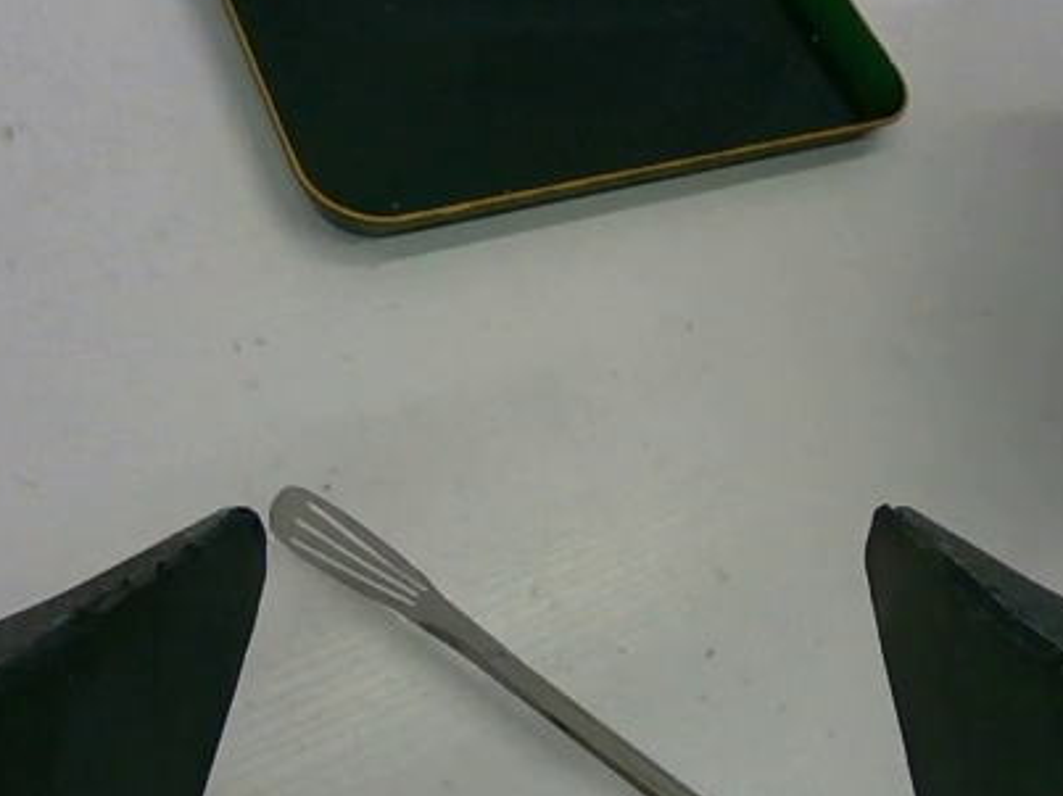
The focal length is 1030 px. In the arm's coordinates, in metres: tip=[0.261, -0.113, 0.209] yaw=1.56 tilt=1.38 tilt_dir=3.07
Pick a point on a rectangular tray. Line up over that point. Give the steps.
Rectangular tray: pixel (473, 40)
Spot straight below the gripper: (388, 741)
Offset right in the image: about 0.002 m
Offset up in the image: about 0.297 m
Image right, in the arm's axes = (cos(yaw), sin(yaw)) = (cos(1.56), sin(1.56)) = (0.011, 1.000)
Image up, in the arm's axes = (-sin(yaw), cos(yaw)) = (-1.000, 0.011)
Move = offset right * image right + offset up * image up = 0.002 * (0.011, 1.000) + 0.297 * (-1.000, 0.011) = (-0.297, 0.005) m
Target = tip + move = (0.261, -0.113) + (-0.297, 0.005) = (-0.036, -0.108) m
Distance to move = sqrt((-0.297)^2 + 0.005^2) = 0.297 m
Lined up already (within 0.02 m)? 0.297 >= 0.02, so no
